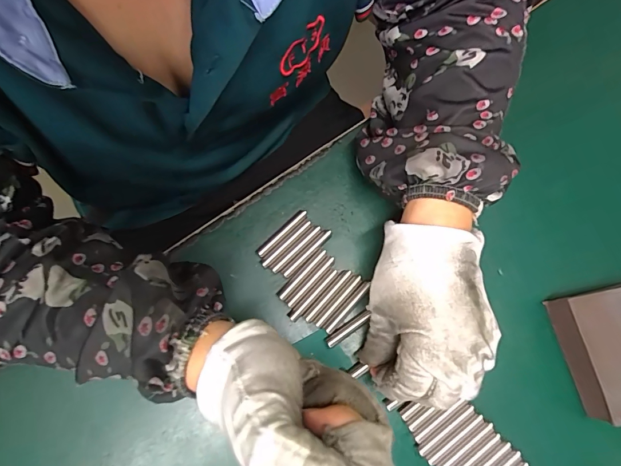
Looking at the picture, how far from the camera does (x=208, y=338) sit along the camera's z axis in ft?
0.603

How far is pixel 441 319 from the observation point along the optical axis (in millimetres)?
214

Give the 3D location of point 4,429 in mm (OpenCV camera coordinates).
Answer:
(-205, 132, 233)

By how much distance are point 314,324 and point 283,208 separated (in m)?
0.090

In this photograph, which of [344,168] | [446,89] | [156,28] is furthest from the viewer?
[344,168]

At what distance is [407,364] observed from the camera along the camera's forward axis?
0.220 metres

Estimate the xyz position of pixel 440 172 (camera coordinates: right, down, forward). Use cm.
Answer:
(7.7, -3.6, 22.9)

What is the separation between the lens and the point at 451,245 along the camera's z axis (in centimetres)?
22.8

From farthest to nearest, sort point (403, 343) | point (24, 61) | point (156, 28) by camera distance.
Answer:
point (403, 343) → point (156, 28) → point (24, 61)

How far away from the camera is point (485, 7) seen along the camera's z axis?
248 millimetres

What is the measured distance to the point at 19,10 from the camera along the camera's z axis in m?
0.141

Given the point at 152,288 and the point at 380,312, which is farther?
the point at 380,312

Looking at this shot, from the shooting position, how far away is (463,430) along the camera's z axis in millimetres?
260

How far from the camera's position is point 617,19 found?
0.367 metres

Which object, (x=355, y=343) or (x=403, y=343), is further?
(x=355, y=343)

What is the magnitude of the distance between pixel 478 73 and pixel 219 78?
16.4 centimetres

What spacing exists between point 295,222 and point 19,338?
0.597 ft

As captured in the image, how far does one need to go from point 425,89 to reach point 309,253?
0.138m

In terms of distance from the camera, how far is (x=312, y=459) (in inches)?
4.61

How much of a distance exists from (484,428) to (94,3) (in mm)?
338

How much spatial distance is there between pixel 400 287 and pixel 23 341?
0.683ft

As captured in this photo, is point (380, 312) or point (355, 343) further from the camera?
point (355, 343)

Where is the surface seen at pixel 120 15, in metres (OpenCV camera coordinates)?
(-0.094, -0.108, 0.177)
